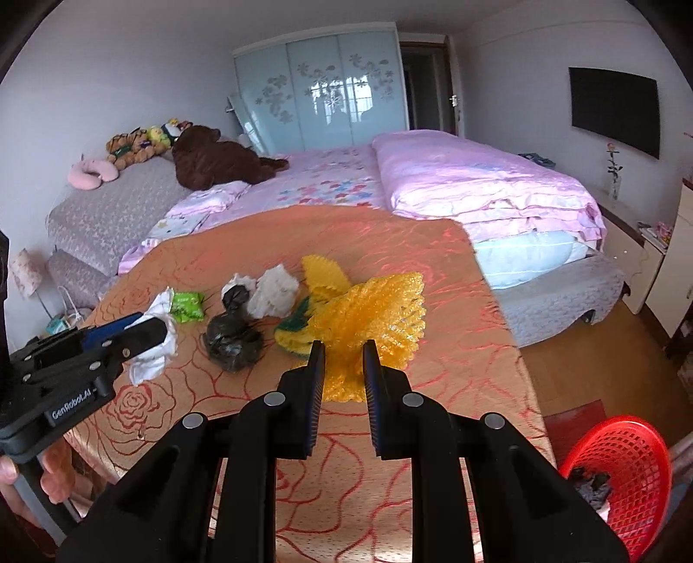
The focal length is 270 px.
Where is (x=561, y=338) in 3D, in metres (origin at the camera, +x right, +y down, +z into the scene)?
(0.878, 0.217, 0.800)

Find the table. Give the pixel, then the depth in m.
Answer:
[455,269], 0.302 m

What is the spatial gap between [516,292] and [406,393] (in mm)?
828

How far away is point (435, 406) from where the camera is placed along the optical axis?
7.3 centimetres

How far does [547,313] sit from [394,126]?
10.708 ft

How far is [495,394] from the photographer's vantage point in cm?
16.7

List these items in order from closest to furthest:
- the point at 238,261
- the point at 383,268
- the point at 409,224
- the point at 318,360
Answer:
the point at 318,360 < the point at 383,268 < the point at 238,261 < the point at 409,224

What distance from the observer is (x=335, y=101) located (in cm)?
293.9

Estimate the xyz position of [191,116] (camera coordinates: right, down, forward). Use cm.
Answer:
(-146.5, -162.4, 187.0)

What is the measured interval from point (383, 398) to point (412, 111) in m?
4.011

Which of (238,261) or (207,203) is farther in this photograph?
(207,203)

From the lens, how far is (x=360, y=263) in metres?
0.331

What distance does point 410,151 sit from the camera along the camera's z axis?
102.6 centimetres

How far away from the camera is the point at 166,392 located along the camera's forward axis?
0.637 ft

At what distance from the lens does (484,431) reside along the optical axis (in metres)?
0.060

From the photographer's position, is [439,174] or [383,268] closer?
[383,268]

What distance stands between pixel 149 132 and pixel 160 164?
0.364 meters

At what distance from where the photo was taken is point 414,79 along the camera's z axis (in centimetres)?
283.6
